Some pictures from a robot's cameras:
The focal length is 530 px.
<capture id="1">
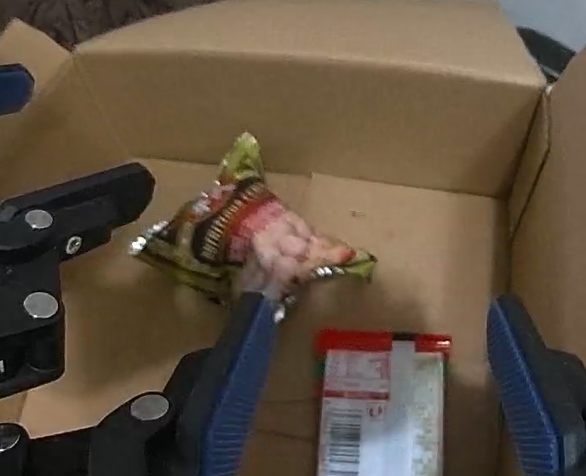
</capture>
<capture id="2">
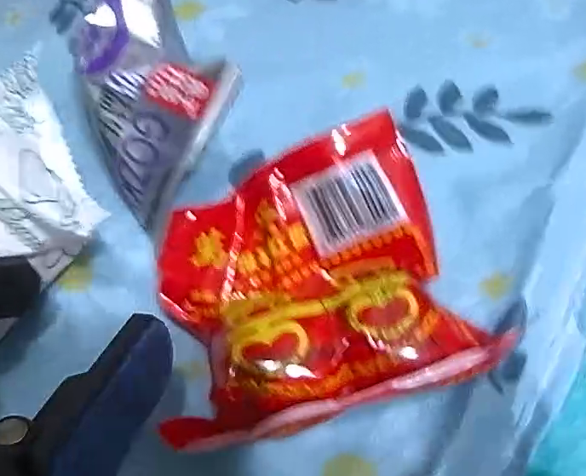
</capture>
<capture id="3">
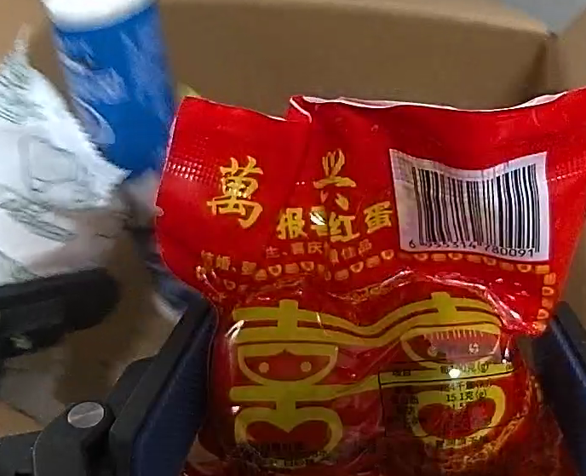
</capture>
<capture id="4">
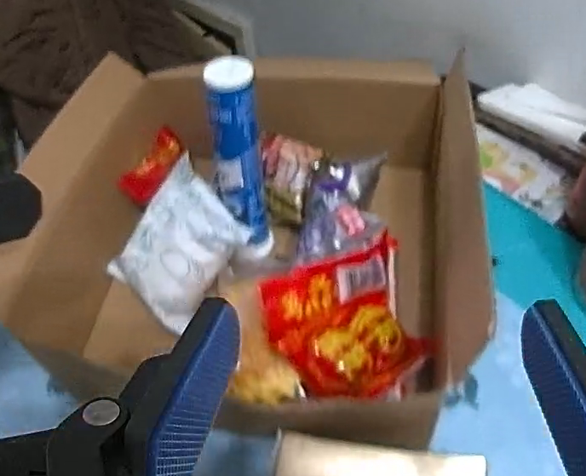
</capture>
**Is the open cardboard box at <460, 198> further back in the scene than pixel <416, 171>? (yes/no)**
No

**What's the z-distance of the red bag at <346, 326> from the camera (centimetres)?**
28 cm

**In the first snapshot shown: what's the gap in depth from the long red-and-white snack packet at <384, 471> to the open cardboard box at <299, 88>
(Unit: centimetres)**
3 cm

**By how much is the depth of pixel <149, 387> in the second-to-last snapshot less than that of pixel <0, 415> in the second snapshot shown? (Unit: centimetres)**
6 cm

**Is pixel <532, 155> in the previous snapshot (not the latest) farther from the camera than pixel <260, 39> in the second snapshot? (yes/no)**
No

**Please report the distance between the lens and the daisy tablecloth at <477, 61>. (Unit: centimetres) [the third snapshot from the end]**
21 cm

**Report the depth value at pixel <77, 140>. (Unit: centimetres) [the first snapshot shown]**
26 cm

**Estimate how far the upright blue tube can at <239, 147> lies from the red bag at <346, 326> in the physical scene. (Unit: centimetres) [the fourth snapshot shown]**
12 cm

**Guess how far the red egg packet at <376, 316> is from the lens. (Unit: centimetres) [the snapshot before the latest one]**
9 cm

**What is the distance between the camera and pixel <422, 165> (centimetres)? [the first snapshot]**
26 cm

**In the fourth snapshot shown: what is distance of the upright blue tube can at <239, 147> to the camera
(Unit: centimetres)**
30 cm

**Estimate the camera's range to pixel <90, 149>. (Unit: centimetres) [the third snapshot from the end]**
19 cm

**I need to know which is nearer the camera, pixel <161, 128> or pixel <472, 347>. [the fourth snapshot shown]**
Pixel <472, 347>

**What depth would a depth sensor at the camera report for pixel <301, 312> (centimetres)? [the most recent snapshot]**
27 cm

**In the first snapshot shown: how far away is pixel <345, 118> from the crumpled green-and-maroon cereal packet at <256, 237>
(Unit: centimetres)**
7 cm

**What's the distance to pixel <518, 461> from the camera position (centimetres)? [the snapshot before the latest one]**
9 cm

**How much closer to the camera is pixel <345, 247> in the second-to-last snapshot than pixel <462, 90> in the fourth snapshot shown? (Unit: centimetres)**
19 cm

